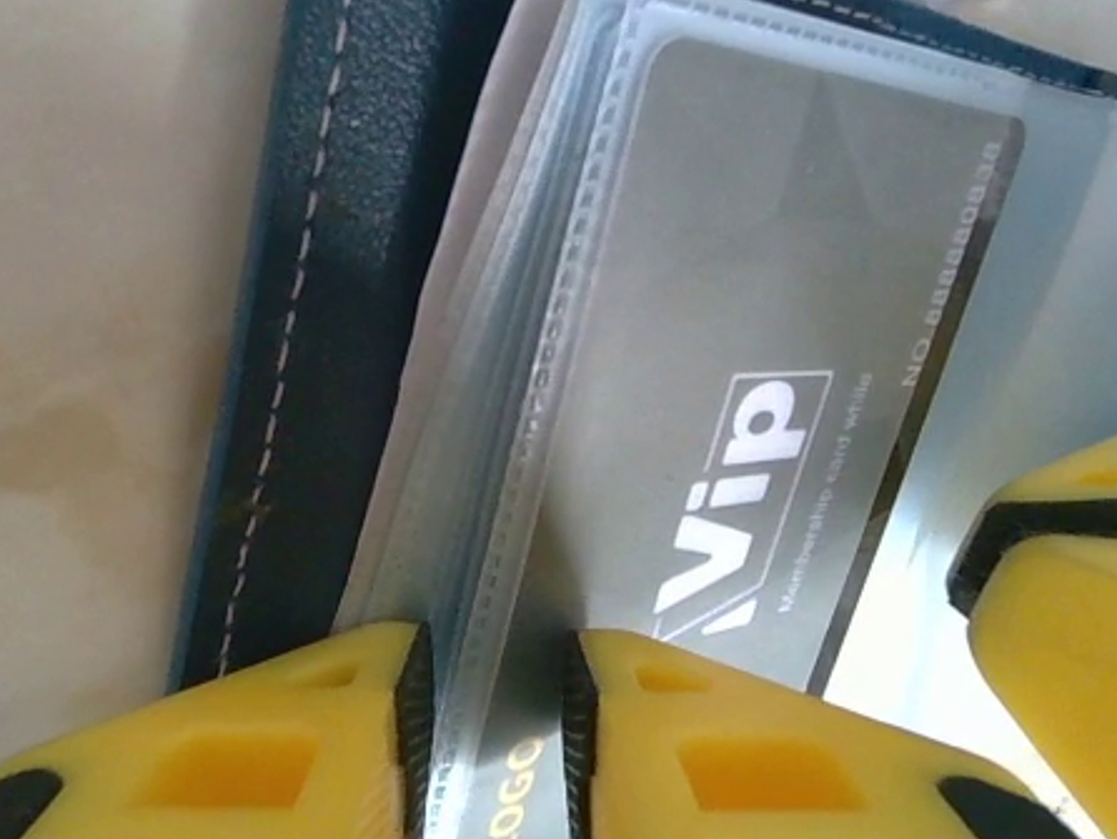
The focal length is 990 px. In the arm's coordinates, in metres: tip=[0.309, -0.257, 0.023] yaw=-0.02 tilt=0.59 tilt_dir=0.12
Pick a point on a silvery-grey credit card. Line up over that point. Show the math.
Silvery-grey credit card: pixel (785, 281)
Where the gripper would land: (500, 673)
Offset right in the picture ≈ 0.027 m
Offset up in the picture ≈ 0.037 m
Picture right, in the arm's axes = (cos(yaw), sin(yaw)) = (cos(-0.02), sin(-0.02)) = (1.000, -0.020)
Picture up, in the arm's axes = (-sin(yaw), cos(yaw)) = (0.020, 1.000)
Move = offset right * picture right + offset up * picture up = 0.027 * (1.000, -0.020) + 0.037 * (0.020, 1.000) = (0.028, 0.036) m
Target = tip + move = (0.309, -0.257) + (0.028, 0.036) = (0.337, -0.221) m
Length of the move = sqrt(0.028^2 + 0.036^2) = 0.046 m
Lined up before the move (within 0.02 m)? 0.046 >= 0.02, so no
